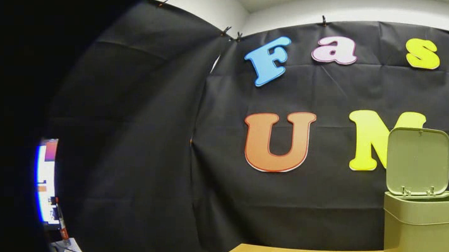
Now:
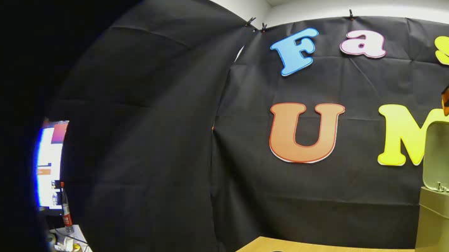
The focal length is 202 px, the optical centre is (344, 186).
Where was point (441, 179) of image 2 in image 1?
[406, 183]
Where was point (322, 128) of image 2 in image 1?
[295, 137]
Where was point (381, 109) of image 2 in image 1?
[352, 116]
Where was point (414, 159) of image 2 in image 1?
[384, 163]
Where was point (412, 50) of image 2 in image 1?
[383, 54]
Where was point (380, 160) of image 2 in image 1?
[352, 165]
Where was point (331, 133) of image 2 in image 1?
[303, 141]
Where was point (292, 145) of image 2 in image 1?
[267, 155]
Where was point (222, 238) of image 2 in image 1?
[206, 246]
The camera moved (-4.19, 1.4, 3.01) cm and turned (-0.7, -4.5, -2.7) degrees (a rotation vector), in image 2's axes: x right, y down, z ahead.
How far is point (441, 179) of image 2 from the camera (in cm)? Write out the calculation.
Match in image 1: (406, 183)
Lens distortion: too large to triangulate
Depth by eye ≈ 45.9 cm
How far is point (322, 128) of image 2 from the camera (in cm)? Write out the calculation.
Match in image 1: (295, 137)
Lens distortion: too large to triangulate
Depth by eye ≈ 75.2 cm
